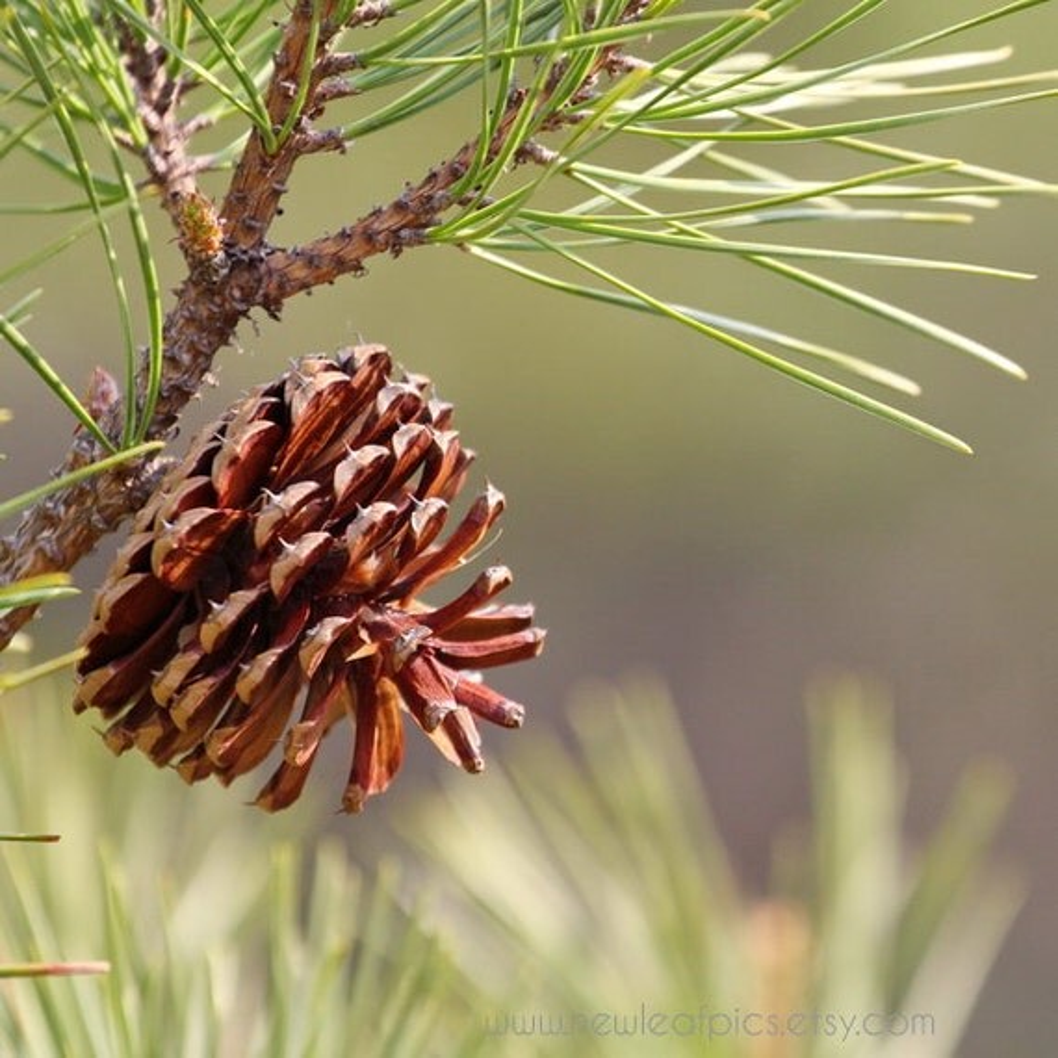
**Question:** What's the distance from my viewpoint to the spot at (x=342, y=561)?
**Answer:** 0.282 m

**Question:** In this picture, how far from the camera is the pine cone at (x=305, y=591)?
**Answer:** 0.285 m

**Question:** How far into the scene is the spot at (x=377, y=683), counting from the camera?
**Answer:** 0.290 m

